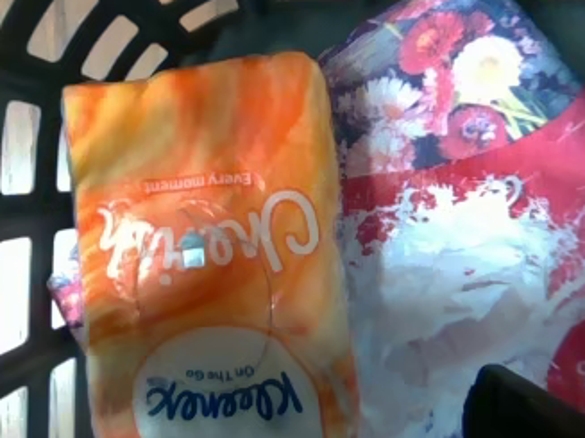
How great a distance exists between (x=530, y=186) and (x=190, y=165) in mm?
71

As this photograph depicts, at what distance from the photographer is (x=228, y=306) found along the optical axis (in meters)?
0.112

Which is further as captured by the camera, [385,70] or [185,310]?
[385,70]

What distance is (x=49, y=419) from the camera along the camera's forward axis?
0.473 ft

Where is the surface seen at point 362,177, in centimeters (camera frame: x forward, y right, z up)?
(13.2, 1.5, 0.9)

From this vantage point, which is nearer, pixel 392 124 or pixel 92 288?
pixel 92 288

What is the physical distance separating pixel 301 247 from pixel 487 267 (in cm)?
4.1

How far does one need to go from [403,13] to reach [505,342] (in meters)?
0.076

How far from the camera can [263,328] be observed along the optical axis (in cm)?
11.3

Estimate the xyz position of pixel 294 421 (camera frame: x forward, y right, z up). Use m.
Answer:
(0.115, 0.000, -0.039)

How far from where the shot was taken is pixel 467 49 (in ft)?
0.435

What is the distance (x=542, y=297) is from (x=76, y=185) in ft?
0.324

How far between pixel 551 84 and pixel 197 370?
9.6 centimetres

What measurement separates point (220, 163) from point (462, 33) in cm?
6.3

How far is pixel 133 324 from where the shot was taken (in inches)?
4.40

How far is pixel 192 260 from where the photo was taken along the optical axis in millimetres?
111

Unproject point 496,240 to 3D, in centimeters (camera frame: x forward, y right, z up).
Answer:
(12.8, 4.1, -0.4)

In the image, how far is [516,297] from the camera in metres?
0.127

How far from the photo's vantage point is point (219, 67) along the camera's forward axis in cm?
11.7

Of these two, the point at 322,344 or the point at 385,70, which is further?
the point at 385,70

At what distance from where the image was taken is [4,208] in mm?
118
